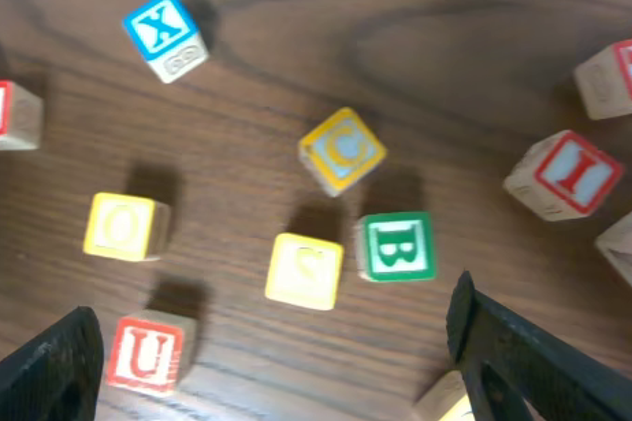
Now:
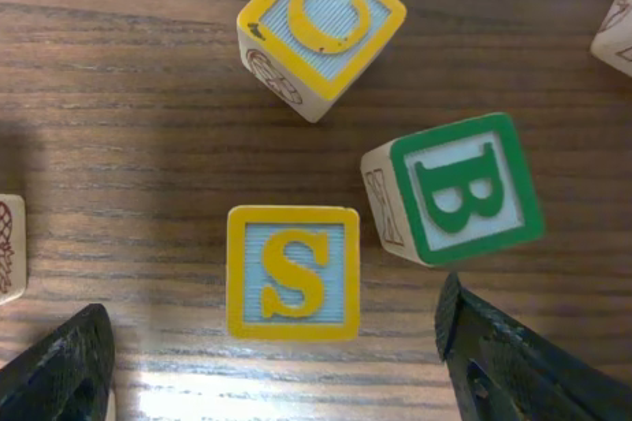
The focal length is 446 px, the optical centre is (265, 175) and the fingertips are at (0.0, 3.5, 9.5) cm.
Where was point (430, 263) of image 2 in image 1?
[375, 279]
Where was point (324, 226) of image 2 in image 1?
[325, 251]
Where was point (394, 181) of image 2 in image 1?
[362, 235]
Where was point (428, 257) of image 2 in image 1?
[375, 276]
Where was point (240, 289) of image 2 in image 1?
[274, 276]
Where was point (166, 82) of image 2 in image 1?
[256, 161]
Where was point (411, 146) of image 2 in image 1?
[374, 220]
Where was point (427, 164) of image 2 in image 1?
[381, 229]
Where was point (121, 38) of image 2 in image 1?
[237, 133]
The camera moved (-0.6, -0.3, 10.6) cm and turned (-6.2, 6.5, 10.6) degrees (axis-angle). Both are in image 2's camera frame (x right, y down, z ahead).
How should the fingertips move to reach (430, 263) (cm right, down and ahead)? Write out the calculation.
Same point in image 1: (375, 279)
Lens distortion: small
With the camera's turn undone = (375, 279) rotated by (6.2, -6.5, -10.6) degrees = (334, 211)
Disparity in x = 334 - 430 = -96 px
Pixels from centre = 334 - 265 = 69 px
Depth = (focal length * move right - pixels from centre * move ahead) / disparity = (446 * (-0.6) - 69 * 10.6) / (-96) = (-267.6 - 731.4) / (-96) = -999 / (-96) = 10.4 cm
Right of the camera = (x - centre x) * depth / focal length = (430 - 265) * 10.4 / 446 = 3.8 cm
Down from the camera = (y - centre y) * depth / focal length = (263 - 175) * 10.4 / 446 = 2.1 cm
From the fingertips = (right, down, depth) - fingertips = (3.8, 2.1, 10.4) - (0.0, 3.5, 9.5) = (3.8, -1.4, 0.9) cm
Between the fingers? maybe
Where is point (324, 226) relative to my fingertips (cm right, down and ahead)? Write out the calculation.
Same point in image 1: (325, 251)
Lens distortion: small
With the camera's turn undone = (325, 251) rotated by (6.2, -6.5, -10.6) degrees = (282, 194)
Disparity in x = 282 - 324 = -42 px
Pixels from centre = 282 - 265 = 17 px
Depth = (focal length * move right - pixels from centre * move ahead) / disparity = (446 * (-0.6) - 17 * 10.6) / (-42) = (-267.6 - 180.2) / (-42) = -447.8 / (-42) = 10.7 cm
Right of the camera = (x - centre x) * depth / focal length = (324 - 265) * 10.7 / 446 = 1.4 cm
Down from the camera = (y - centre y) * depth / focal length = (226 - 175) * 10.7 / 446 = 1.2 cm
From the fingertips = (right, down, depth) - fingertips = (1.4, 1.2, 10.7) - (0.0, 3.5, 9.5) = (1.4, -2.3, 1.2) cm
Between the fingers? no
